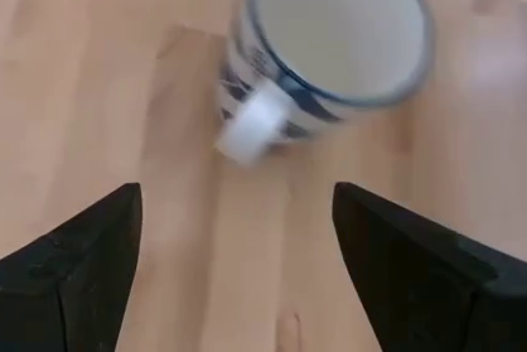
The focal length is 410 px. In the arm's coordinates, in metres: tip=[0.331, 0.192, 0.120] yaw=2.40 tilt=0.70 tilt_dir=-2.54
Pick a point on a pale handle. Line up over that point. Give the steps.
Pale handle: pixel (250, 133)
Going straight down, the gripper lands at: (176, 235)
Offset right in the picture ≈ 0.017 m
Offset up in the picture ≈ 0.033 m
Picture right, in the arm's axes = (cos(yaw), sin(yaw)) = (cos(2.40), sin(2.40)) = (-0.737, 0.675)
Picture up, in the arm's axes = (-sin(yaw), cos(yaw)) = (-0.675, -0.737)
Move = offset right × picture right + offset up × picture up = 0.017 × (-0.737, 0.675) + 0.033 × (-0.675, -0.737) = (-0.035, -0.013) m
New position = tip + move = (0.331, 0.192) + (-0.035, -0.013) = (0.296, 0.179) m
Length of the move = √((-0.035)² + (-0.013)²) = 0.037 m
Lined up to begin with (within 0.02 m)? 0.037 ≥ 0.02, so no
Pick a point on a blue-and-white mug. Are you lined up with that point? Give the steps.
Blue-and-white mug: pixel (328, 48)
Going straight down, the gripper lands at: (176, 235)
Offset right in the picture ≈ 0.050 m
Offset up in the picture ≈ 0.070 m
Picture right, in the arm's axes = (cos(yaw), sin(yaw)) = (cos(2.40), sin(2.40)) = (-0.737, 0.675)
Picture up, in the arm's axes = (-sin(yaw), cos(yaw)) = (-0.675, -0.737)
Move = offset right × picture right + offset up × picture up = 0.050 × (-0.737, 0.675) + 0.070 × (-0.675, -0.737) = (-0.084, -0.018) m
New position = tip + move = (0.331, 0.192) + (-0.084, -0.018) = (0.247, 0.174) m
Length of the move = √((-0.084)² + (-0.018)²) = 0.086 m
Lined up (within 0.02 m)? 0.086 ≥ 0.02, so no
